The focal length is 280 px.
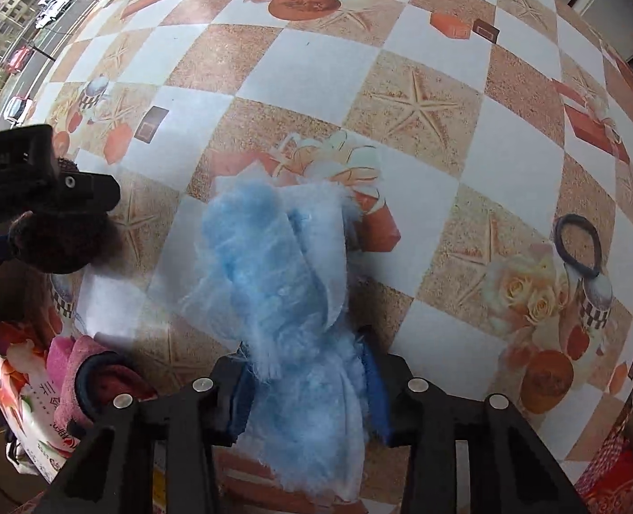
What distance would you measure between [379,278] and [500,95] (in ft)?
0.448

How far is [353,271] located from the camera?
4.96 inches

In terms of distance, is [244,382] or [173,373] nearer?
[244,382]

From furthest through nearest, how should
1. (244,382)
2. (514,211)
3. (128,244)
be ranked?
(128,244)
(514,211)
(244,382)

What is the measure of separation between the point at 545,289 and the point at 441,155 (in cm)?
9.5

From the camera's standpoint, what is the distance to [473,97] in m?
0.120

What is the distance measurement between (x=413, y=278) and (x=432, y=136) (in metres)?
0.073

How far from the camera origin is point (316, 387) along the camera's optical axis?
0.098 meters

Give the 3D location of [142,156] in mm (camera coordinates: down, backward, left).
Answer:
(-64, -141, 110)

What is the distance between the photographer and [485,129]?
119mm

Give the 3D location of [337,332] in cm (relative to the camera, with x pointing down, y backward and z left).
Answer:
(2.9, -10.4, -0.8)

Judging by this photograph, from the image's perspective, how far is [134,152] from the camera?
142mm

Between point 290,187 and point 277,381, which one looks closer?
point 277,381

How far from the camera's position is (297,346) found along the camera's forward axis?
97 mm

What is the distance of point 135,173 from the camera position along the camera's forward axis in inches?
5.56

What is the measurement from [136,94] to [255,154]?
12.2 centimetres

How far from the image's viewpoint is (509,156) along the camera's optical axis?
0.386ft

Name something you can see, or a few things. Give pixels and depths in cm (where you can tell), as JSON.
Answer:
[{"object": "tabletop", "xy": [420, 46], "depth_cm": 12.4}, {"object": "black hair tie", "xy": [576, 244]}, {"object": "fluffy blue fabric", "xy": [279, 278], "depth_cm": 9.7}]
